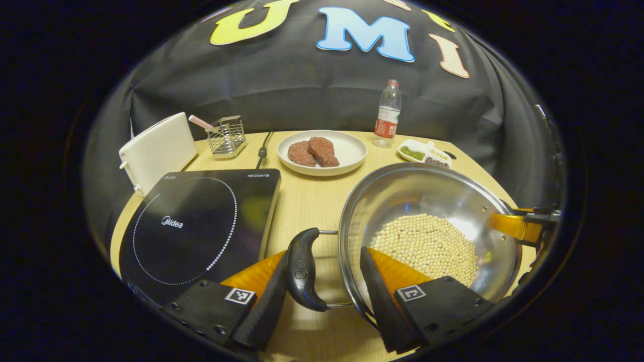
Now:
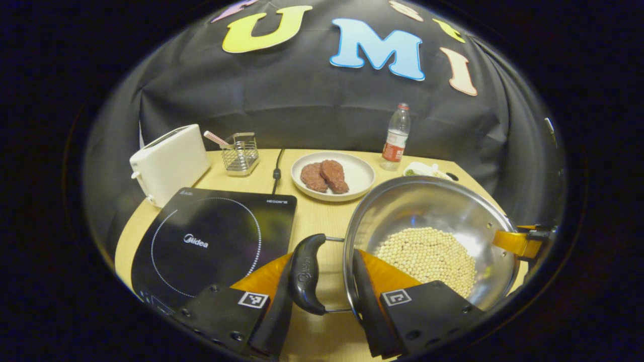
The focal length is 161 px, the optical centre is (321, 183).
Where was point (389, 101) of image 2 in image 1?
[378, 81]
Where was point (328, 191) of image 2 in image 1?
[316, 165]
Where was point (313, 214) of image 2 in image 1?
[300, 191]
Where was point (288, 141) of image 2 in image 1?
[276, 124]
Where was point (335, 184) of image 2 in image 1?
[324, 159]
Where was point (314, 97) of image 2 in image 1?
[301, 78]
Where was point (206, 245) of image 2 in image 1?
[181, 225]
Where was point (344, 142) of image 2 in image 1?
[334, 123]
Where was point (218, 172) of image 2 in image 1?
[205, 157]
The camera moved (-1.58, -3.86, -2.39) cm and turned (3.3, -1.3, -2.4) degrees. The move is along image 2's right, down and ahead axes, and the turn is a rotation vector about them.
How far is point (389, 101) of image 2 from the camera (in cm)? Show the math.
Match in image 1: (378, 81)
Lens distortion: too large to triangulate
Estimated depth ~ 45.3 cm
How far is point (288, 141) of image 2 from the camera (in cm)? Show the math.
Match in image 1: (276, 124)
Lens distortion: too large to triangulate
Estimated depth ~ 55.3 cm
